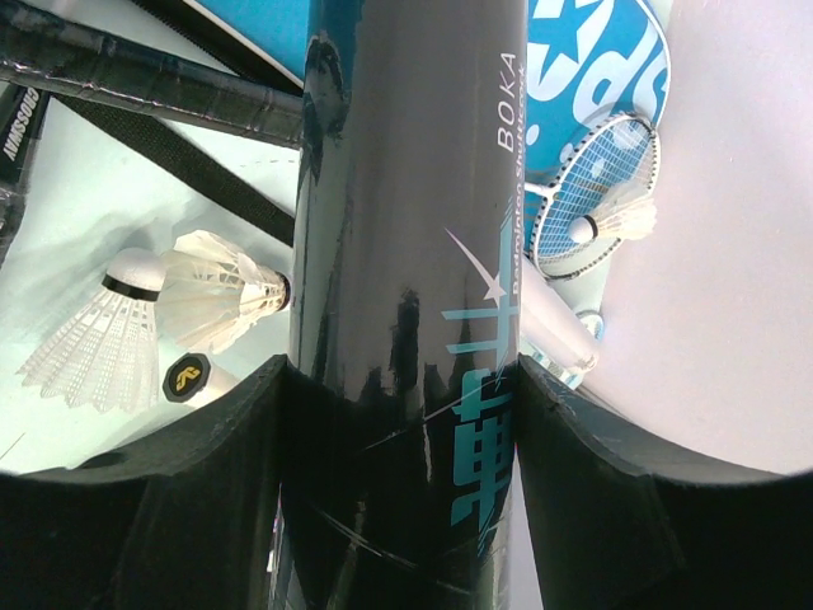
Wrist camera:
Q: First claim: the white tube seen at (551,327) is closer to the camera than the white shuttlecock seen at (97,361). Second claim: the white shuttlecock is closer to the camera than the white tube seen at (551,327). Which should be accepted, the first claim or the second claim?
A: The second claim.
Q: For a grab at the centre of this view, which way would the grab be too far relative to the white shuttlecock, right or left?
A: Right.
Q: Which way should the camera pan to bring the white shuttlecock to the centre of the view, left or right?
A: Left.
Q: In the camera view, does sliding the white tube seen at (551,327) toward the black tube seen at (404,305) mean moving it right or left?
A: Left.
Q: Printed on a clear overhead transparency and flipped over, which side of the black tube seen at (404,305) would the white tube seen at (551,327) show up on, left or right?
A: Left.
